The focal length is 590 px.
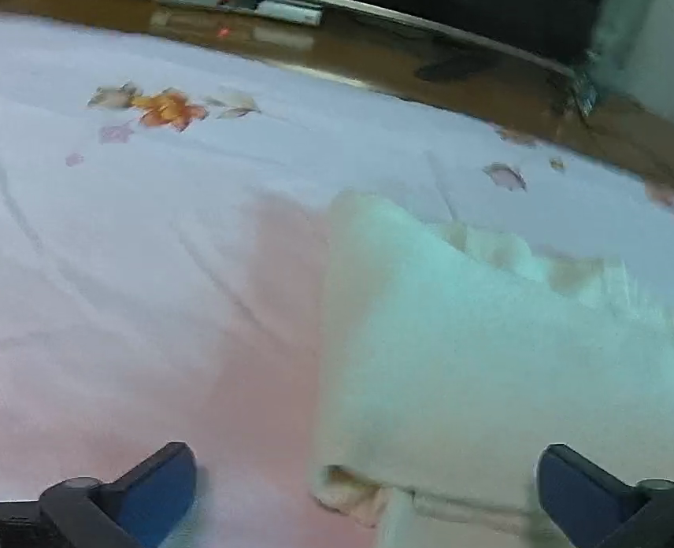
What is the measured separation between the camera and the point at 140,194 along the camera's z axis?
25.7 cm

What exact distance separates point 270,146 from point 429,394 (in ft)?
0.610

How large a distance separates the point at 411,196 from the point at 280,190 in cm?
7.4

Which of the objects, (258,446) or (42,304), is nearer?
(258,446)

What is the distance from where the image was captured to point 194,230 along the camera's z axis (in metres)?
0.246

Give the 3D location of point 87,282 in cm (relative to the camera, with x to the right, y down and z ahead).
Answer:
(-9.2, 0.2, 20.5)

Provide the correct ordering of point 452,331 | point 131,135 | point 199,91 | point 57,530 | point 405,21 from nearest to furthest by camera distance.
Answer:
point 57,530 < point 452,331 < point 131,135 < point 199,91 < point 405,21

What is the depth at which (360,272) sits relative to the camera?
9.18 inches

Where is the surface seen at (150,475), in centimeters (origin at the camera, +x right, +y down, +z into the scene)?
(-4.0, 4.2, 11.5)

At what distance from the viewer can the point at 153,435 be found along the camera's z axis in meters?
0.161

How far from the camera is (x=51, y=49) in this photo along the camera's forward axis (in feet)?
1.237

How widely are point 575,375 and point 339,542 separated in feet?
0.398

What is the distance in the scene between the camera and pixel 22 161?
0.257m

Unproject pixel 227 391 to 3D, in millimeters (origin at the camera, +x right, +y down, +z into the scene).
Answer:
(-35, 37, 181)

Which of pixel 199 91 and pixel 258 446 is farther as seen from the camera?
pixel 199 91

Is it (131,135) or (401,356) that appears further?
(131,135)

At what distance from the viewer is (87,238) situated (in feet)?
0.736

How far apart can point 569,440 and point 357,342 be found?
0.270 ft

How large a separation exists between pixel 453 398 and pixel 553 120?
2.330 feet

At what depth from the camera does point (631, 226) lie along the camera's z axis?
36.7 cm

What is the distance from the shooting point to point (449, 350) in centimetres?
20.9

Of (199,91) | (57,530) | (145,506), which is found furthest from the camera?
(199,91)

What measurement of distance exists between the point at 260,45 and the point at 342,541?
2.594 ft
